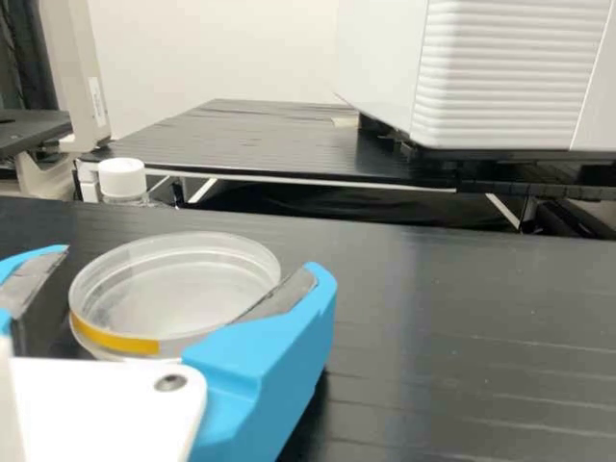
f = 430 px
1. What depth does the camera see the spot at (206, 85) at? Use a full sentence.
The camera depth at the spot at (206, 85) is 128.2 centimeters.
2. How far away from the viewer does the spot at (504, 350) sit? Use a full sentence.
From the viewpoint of this photo, the spot at (504, 350) is 20.2 centimeters away.
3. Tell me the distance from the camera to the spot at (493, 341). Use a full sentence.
Along the camera's viewing axis, the spot at (493, 341) is 20.9 centimeters out.
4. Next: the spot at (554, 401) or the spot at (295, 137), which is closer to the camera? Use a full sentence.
Between the spot at (554, 401) and the spot at (295, 137), the one more in the foreground is the spot at (554, 401).
